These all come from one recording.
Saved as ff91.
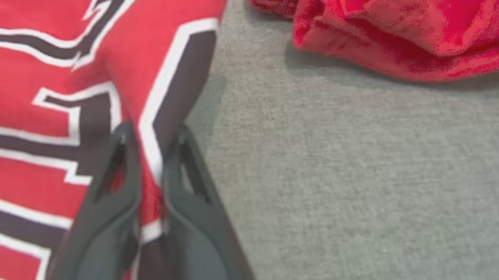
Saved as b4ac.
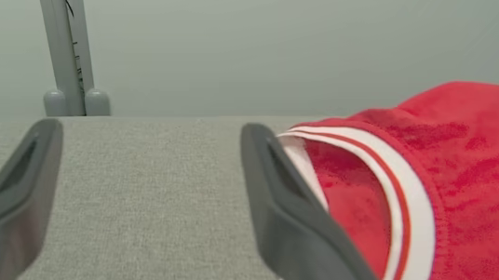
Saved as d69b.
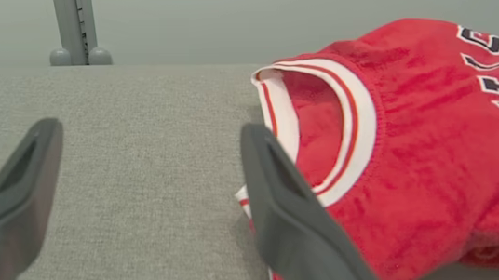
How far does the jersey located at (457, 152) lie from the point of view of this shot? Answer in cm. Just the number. 25.0
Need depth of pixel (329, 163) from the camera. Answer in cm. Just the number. 27.2
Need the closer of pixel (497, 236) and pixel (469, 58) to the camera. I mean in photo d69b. pixel (497, 236)
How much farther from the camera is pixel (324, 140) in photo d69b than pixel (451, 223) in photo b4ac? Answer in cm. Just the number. 7.3
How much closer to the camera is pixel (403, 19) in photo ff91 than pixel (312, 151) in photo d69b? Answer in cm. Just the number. 13.5
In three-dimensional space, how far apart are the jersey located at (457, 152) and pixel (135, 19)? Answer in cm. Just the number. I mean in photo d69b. 59.4
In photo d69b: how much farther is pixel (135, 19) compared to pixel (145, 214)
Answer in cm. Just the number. 44.8
